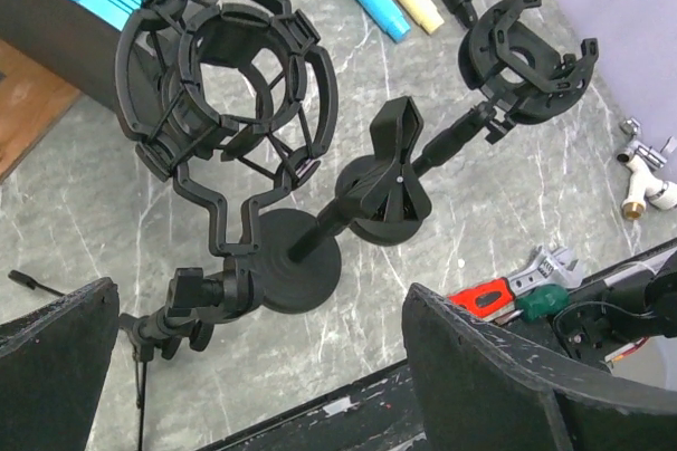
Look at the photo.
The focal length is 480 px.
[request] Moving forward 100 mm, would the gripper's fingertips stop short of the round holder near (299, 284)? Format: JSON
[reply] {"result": true}
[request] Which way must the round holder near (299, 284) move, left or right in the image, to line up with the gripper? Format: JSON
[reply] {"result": "left"}
